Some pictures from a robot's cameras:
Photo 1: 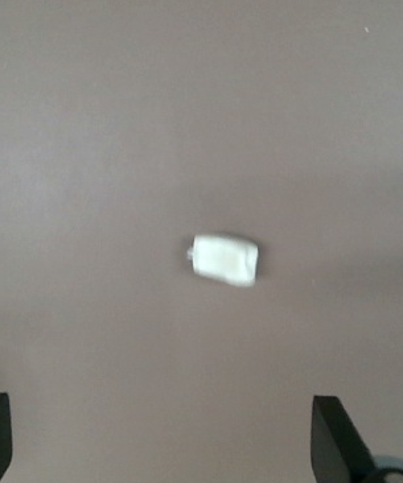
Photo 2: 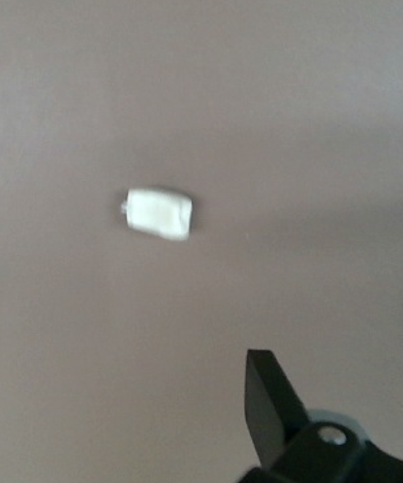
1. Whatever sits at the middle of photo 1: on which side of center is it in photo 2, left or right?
left
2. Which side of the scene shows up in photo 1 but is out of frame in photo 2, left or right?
left
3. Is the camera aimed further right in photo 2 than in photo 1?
yes
